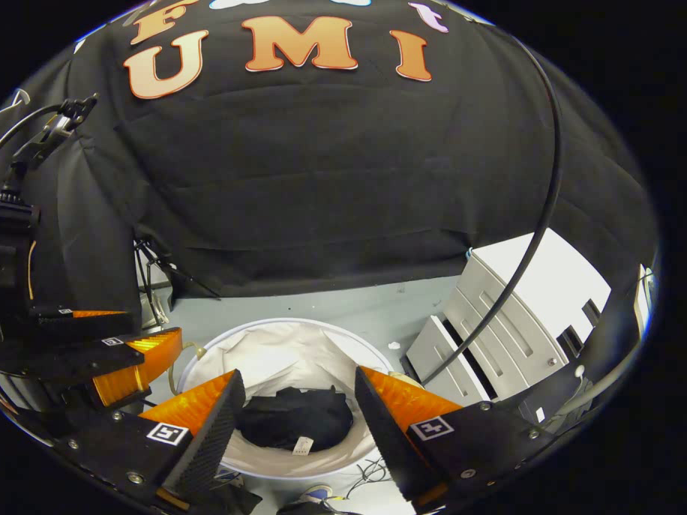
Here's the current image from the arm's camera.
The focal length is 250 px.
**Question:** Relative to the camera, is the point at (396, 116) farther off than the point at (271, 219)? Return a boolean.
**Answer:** false

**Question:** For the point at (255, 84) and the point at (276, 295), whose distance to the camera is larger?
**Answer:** I think the point at (276, 295).

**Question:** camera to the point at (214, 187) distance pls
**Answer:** 69.3 centimetres, roughly.

